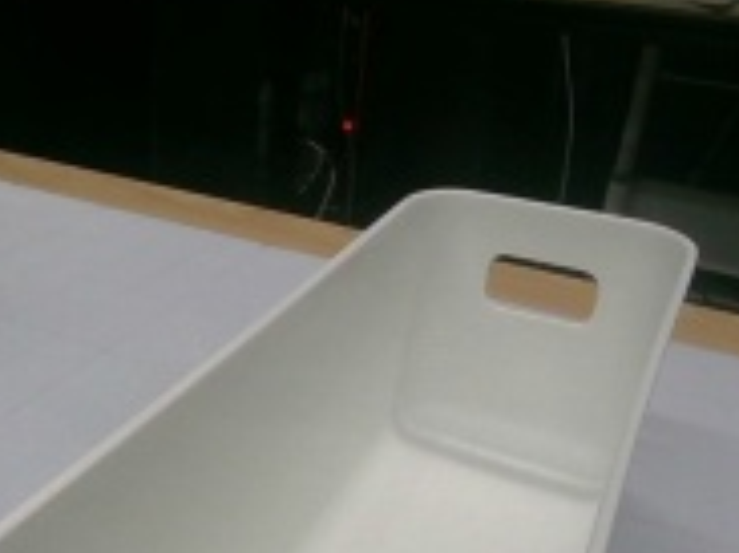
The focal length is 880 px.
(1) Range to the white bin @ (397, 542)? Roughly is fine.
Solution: Roughly 29 centimetres.
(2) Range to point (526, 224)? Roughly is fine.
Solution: Roughly 33 centimetres.
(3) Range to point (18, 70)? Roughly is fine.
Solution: Roughly 167 centimetres.
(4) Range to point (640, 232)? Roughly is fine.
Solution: Roughly 31 centimetres.
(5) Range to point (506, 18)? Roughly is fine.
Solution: Roughly 116 centimetres.
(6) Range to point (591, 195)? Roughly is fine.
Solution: Roughly 183 centimetres.
